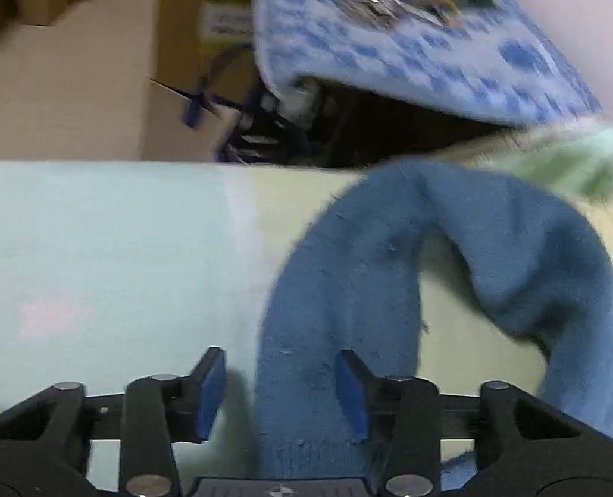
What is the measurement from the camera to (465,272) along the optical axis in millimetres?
228

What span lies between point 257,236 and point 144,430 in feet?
0.476

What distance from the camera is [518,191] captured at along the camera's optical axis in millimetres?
188

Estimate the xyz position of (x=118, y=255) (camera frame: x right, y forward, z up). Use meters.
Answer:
(-0.085, 0.188, -0.003)

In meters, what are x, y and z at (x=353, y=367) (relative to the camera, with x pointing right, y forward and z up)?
(0.013, 0.116, -0.032)

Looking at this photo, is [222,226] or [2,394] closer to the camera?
[2,394]

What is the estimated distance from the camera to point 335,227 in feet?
0.607

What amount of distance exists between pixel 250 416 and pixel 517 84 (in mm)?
413

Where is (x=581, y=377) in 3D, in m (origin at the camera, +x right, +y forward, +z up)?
(0.112, 0.149, -0.052)

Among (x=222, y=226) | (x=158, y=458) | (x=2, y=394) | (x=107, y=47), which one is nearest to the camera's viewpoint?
(x=158, y=458)

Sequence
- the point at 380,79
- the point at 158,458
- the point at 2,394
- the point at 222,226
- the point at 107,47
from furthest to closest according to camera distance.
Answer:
the point at 107,47
the point at 380,79
the point at 222,226
the point at 2,394
the point at 158,458

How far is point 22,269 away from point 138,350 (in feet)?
0.228

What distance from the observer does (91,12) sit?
133.4 cm

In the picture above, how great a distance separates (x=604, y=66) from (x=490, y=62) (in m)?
0.257

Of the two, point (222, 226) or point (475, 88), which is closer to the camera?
point (222, 226)

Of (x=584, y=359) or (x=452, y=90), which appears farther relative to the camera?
(x=452, y=90)

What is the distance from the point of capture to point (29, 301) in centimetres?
16.5

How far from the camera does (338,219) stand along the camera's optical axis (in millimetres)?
185

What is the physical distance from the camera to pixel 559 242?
175 millimetres

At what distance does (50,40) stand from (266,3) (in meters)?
1.278

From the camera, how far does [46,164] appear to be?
0.678 ft

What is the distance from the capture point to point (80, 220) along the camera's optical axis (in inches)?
7.60
